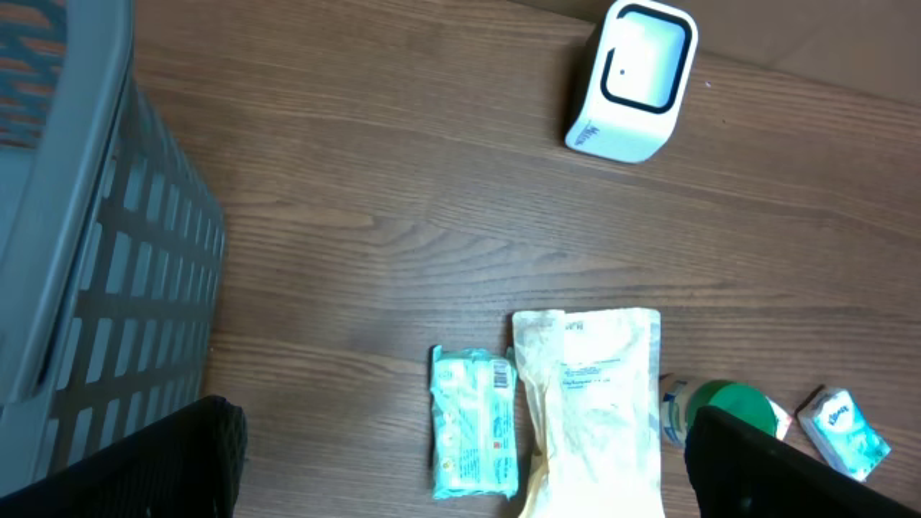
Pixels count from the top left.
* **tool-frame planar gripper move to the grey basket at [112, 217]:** left 0.14 meters / up 0.01 meters
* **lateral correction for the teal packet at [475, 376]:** right
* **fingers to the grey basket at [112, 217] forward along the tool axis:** 0.10 meters
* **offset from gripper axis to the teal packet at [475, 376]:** right 0.01 meters / down 0.19 meters
